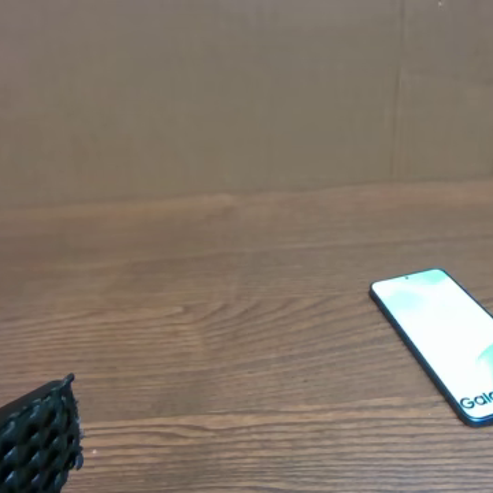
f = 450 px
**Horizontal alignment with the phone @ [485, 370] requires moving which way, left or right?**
right

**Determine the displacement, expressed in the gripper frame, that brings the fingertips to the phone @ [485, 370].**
Right: 13.5 centimeters, down: 14.1 centimeters, forward: 16.9 centimeters

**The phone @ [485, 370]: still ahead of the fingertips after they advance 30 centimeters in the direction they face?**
Nope

